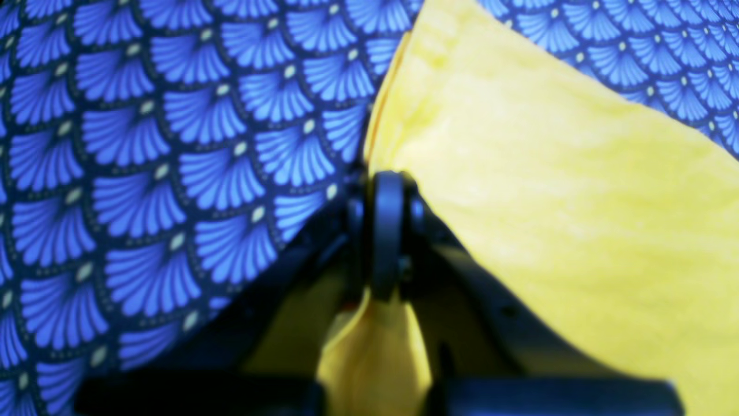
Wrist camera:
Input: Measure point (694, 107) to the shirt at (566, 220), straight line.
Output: 10.4cm
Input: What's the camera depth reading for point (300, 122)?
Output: 12.0cm
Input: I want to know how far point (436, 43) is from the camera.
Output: 13.6cm
